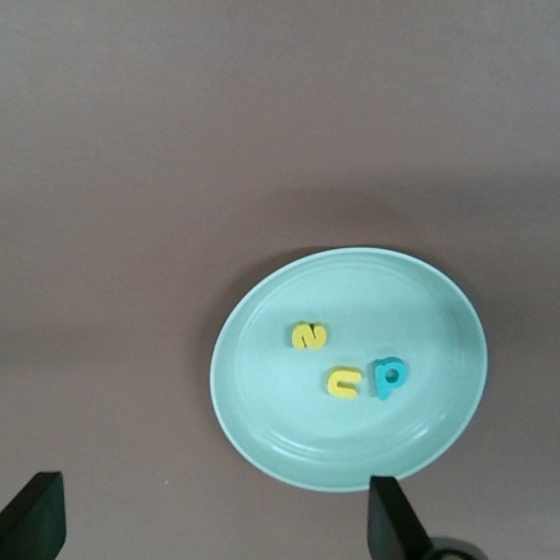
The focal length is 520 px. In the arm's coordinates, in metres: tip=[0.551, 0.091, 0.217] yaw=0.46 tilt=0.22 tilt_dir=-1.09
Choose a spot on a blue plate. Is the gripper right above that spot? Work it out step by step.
Blue plate: pixel (381, 303)
Where the gripper would land: (234, 281)
Error right in the picture ~ 0.104 m
Error up in the picture ~ -0.017 m
Picture right, in the arm's axes = (cos(yaw), sin(yaw)) = (cos(0.46), sin(0.46)) = (0.896, 0.444)
Picture up, in the arm's axes = (-sin(yaw), cos(yaw)) = (-0.444, 0.896)
Move = error right * picture right + error up * picture up = 0.104 * (0.896, 0.444) + (-0.017) * (-0.444, 0.896) = (0.101, 0.031) m
Target = tip + move = (0.551, 0.091) + (0.101, 0.031) = (0.652, 0.122) m
Distance to move = sqrt(0.101**2 + 0.031**2) = 0.106 m
Lined up (within 0.02 m)? 0.106 >= 0.02, so no
